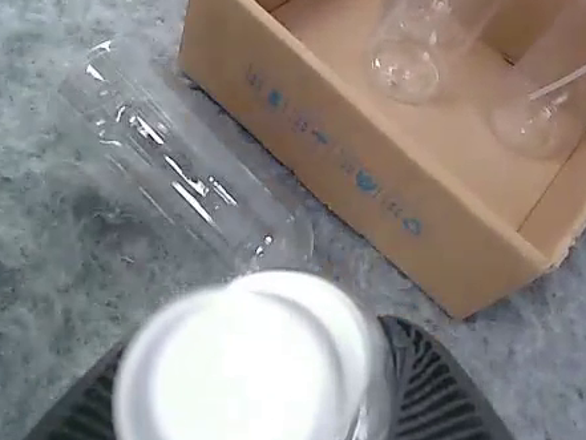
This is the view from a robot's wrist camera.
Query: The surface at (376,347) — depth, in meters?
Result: Around 0.107 meters.
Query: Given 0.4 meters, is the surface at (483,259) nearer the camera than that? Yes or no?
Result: Yes.
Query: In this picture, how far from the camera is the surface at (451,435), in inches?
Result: Around 3.6 inches.
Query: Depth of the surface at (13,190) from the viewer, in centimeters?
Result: Around 23.3 centimeters.
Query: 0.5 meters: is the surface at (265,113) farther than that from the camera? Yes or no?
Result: No.
